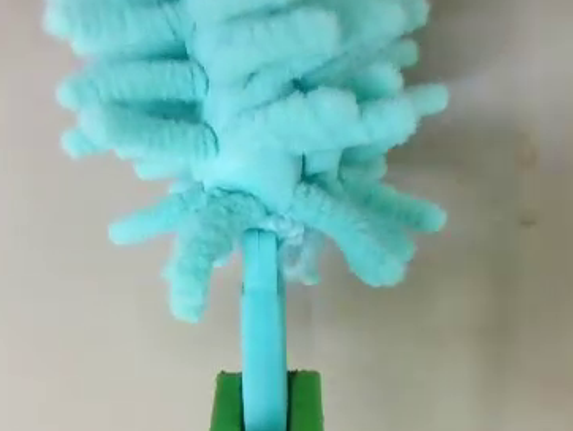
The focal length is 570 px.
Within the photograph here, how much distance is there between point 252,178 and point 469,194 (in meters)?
0.101

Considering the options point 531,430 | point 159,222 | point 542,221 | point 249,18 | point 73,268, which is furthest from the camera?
point 73,268

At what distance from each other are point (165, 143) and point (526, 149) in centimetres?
12.2

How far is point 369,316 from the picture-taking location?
0.210m

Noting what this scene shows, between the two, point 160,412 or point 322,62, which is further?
point 160,412

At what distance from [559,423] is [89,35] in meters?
0.218

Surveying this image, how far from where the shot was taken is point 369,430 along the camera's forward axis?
227mm

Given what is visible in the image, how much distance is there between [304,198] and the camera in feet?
0.371

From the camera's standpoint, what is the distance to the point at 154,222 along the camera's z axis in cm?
13.0

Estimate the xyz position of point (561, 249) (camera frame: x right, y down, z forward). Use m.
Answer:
(0.096, 0.010, 0.184)

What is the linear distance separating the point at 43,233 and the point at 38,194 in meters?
0.018

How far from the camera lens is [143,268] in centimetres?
22.6

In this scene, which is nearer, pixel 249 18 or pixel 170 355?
pixel 249 18

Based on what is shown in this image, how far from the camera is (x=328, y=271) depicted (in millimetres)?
208

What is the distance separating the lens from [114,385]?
0.252 metres

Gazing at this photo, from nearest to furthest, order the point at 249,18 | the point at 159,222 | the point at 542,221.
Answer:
the point at 249,18, the point at 159,222, the point at 542,221

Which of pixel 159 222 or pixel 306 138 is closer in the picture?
pixel 306 138

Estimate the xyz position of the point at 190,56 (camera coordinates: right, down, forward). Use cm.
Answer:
(-1.9, -3.2, 11.2)

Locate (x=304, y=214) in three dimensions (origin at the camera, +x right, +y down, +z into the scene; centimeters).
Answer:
(0.4, 0.0, 11.5)

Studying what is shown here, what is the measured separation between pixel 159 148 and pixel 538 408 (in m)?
0.182

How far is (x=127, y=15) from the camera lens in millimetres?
108

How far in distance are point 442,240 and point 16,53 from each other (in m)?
0.179

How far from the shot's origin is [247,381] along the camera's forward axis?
120mm
